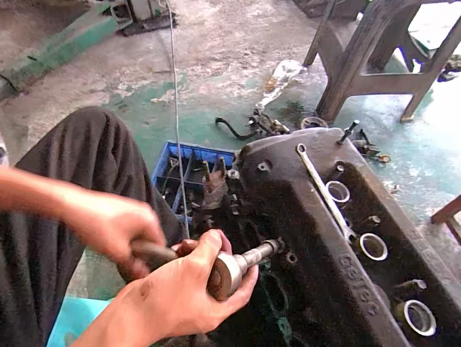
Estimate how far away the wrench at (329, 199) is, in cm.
38.9
